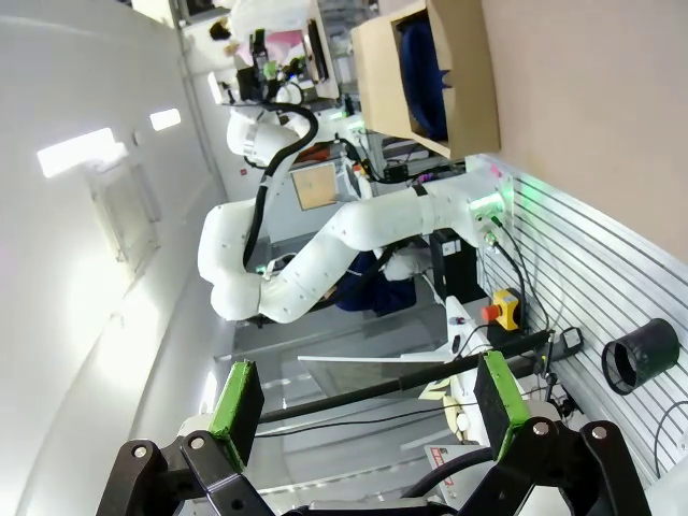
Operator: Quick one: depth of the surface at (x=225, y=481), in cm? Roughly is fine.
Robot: 8 cm
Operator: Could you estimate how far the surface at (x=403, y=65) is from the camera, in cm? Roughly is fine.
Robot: 61 cm
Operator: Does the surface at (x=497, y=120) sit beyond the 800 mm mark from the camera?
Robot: no
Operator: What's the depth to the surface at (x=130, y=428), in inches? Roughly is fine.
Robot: 79 in
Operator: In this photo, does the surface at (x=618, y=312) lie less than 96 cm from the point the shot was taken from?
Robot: yes
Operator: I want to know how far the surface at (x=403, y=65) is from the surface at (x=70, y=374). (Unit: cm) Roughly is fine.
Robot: 204 cm
